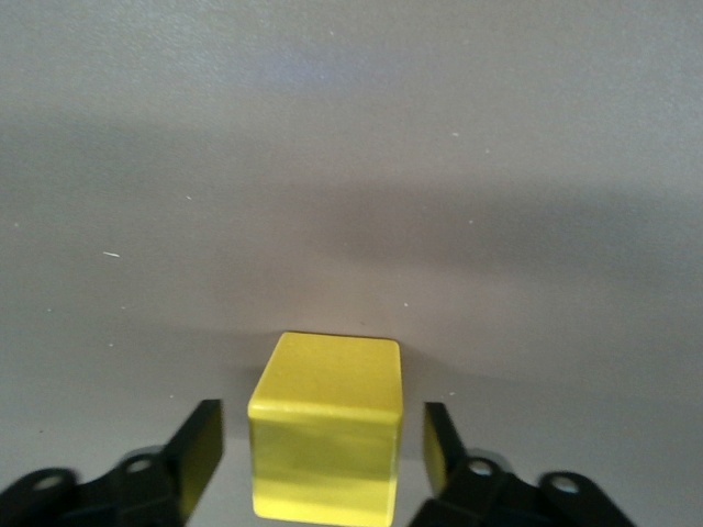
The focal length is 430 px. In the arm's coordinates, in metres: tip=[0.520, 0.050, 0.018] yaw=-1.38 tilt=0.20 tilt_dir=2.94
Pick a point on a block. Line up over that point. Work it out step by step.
Block: pixel (326, 438)
Going straight down, the gripper lands at: (326, 419)
Gap right in the picture ~ 0.004 m
Gap up in the picture ~ 0.011 m (measured in the arm's xy plane; from this camera angle, the point appears below the landing spot)
Picture right, in the arm's axes = (cos(yaw), sin(yaw)) = (cos(-1.38), sin(-1.38)) = (0.190, -0.982)
Picture up, in the arm's axes = (-sin(yaw), cos(yaw)) = (0.982, 0.190)
Move = gap right * picture right + gap up * picture up = 0.004 * (0.190, -0.982) + 0.011 * (0.982, 0.190) = (0.012, -0.002) m
Goal = tip + move = (0.520, 0.050) + (0.012, -0.002) = (0.532, 0.048) m
Distance to move = sqrt(0.012**2 + (-0.002)**2) = 0.012 m
Lined up already (within 0.02 m)? 0.012 < 0.02, so yes
